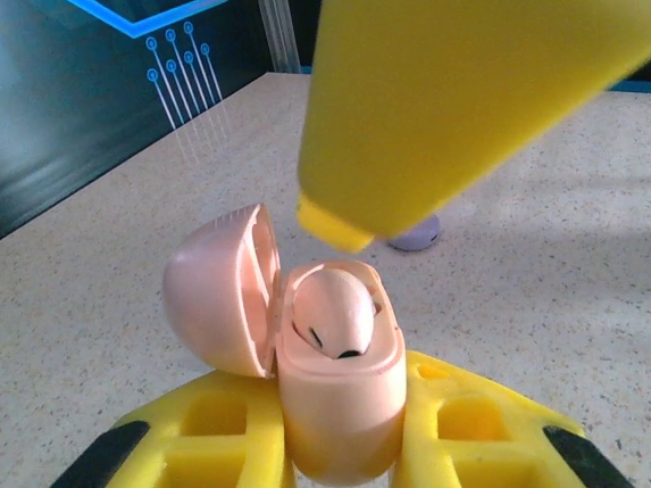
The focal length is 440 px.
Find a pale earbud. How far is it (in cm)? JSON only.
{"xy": [336, 323], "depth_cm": 6.6}
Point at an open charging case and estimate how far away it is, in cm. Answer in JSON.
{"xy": [339, 398], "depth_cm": 6.0}
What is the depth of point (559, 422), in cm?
6.0
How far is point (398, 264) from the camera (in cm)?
37.2
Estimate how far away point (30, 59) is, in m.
0.498
